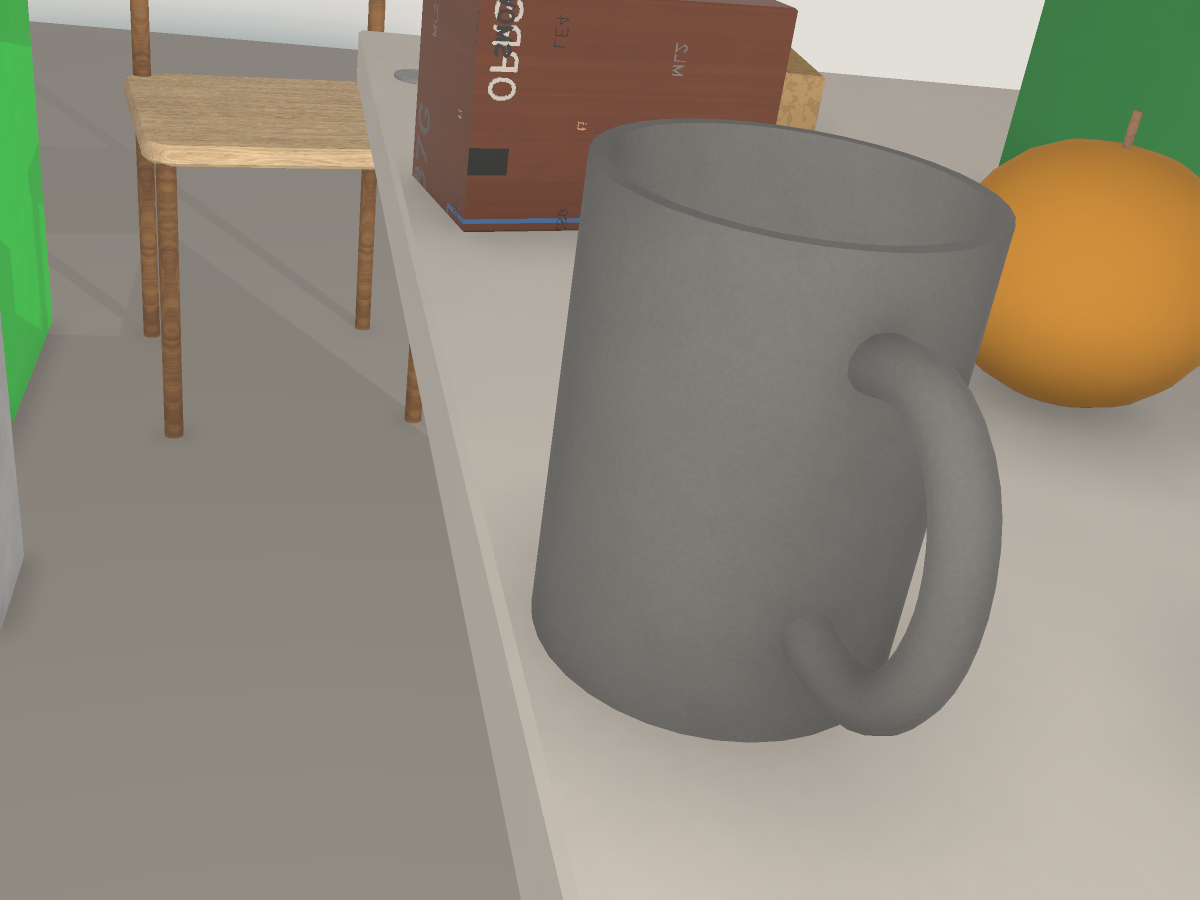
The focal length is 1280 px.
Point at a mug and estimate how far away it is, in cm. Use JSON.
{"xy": [771, 432], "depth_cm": 19.5}
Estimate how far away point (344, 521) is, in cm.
183.0
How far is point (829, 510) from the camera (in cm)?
20.3
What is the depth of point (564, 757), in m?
0.21
